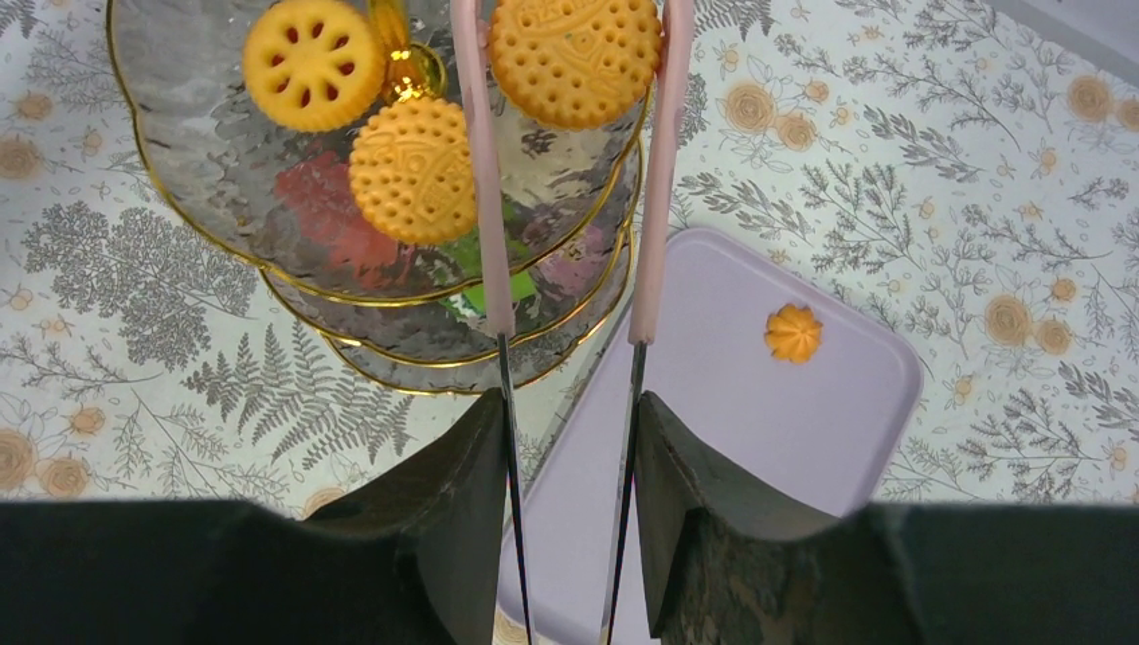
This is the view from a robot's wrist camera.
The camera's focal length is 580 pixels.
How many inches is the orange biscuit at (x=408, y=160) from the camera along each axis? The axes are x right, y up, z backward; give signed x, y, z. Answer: (-1.8, 1.8, -6.4)
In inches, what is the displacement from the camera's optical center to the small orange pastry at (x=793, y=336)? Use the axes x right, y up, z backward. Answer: (6.2, -0.2, -16.6)
